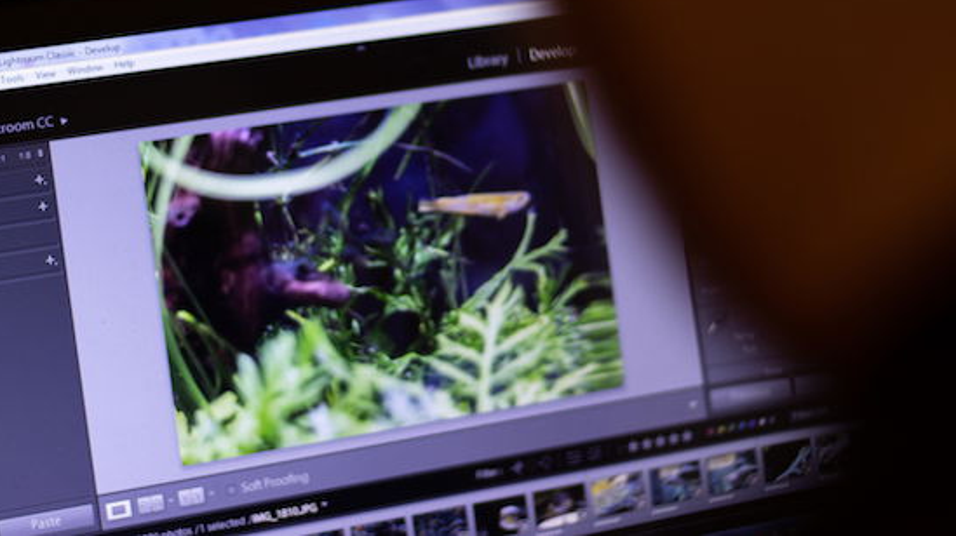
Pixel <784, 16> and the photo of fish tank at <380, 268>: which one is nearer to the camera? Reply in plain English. Looks like pixel <784, 16>.
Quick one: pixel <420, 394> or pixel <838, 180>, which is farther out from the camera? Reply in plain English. Farther: pixel <420, 394>
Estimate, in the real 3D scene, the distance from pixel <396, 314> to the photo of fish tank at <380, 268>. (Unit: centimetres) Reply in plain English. I get 1.4 centimeters.
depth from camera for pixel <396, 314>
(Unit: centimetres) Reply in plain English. I'd estimate 56.5 centimeters.
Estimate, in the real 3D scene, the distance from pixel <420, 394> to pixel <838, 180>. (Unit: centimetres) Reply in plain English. The distance is about 28.0 centimeters.
